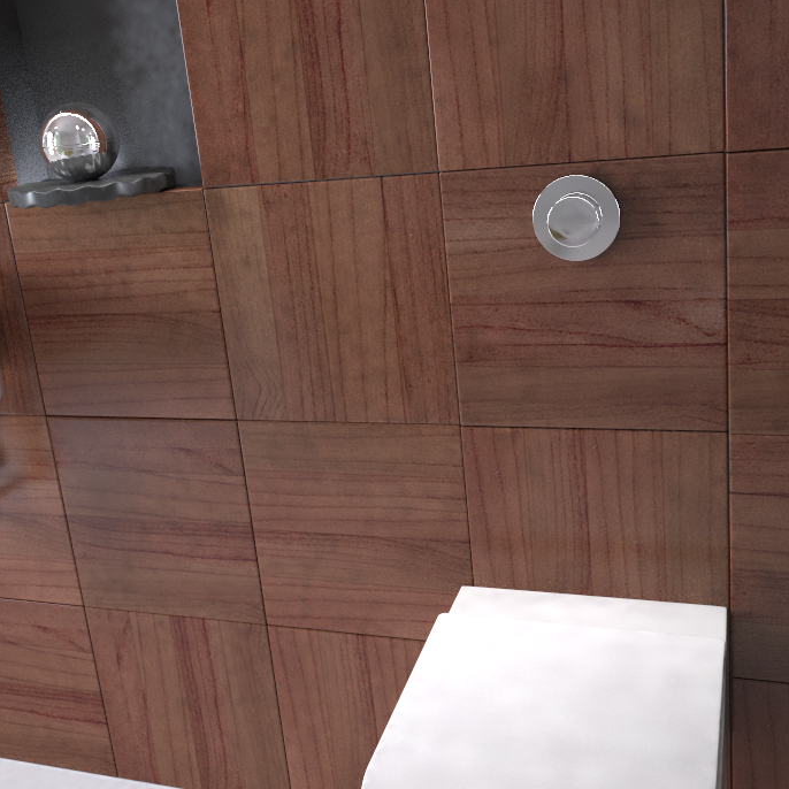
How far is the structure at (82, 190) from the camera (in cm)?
137.2
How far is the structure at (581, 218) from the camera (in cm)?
114.1
